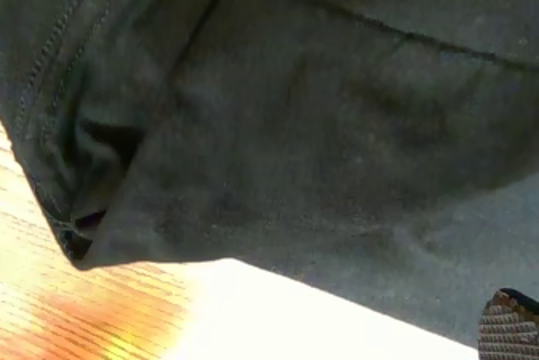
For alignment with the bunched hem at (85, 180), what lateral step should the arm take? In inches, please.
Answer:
left 1.8 inches
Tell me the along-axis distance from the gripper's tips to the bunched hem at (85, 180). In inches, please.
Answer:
2.6 inches
